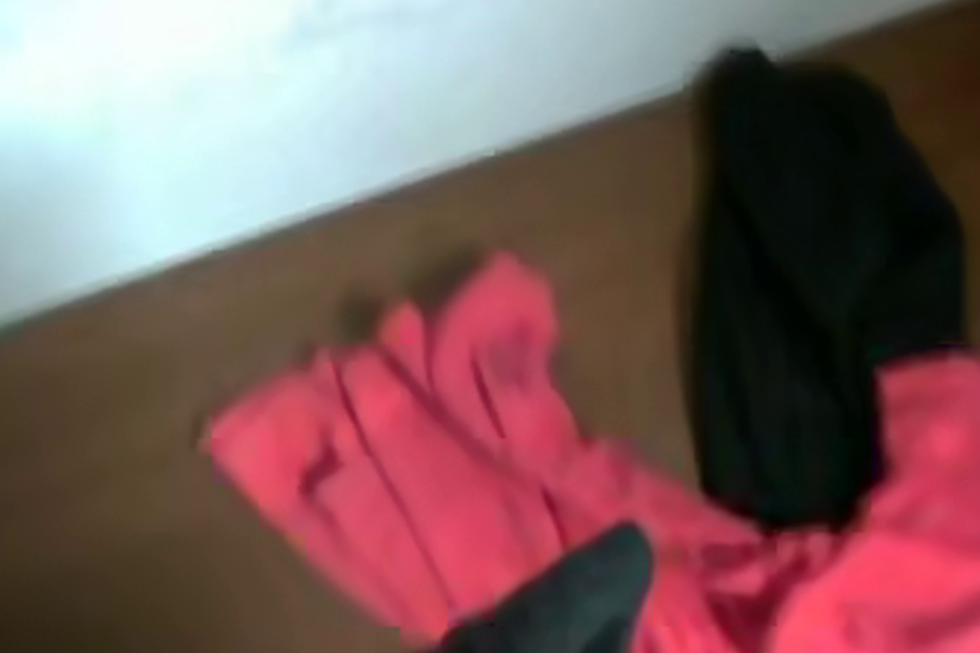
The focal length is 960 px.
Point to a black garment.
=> column 819, row 286
